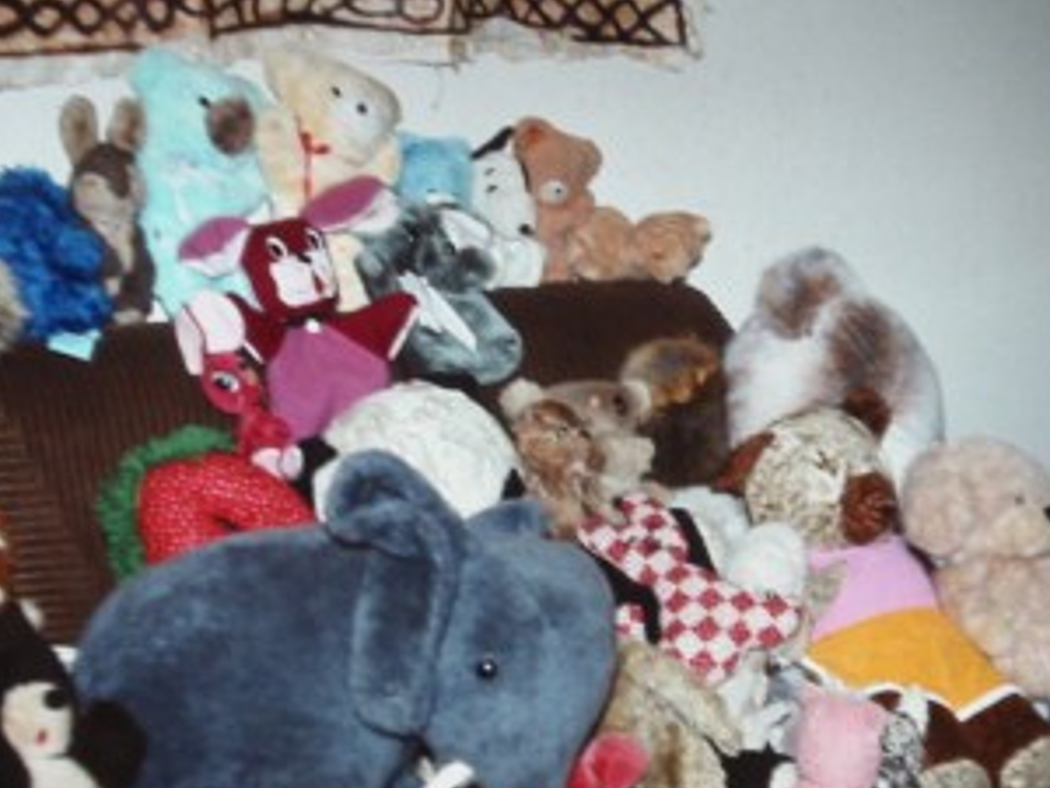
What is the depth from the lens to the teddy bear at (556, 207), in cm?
242.6
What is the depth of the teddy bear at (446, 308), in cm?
212.5
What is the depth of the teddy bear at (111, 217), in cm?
205.1
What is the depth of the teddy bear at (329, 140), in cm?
217.2
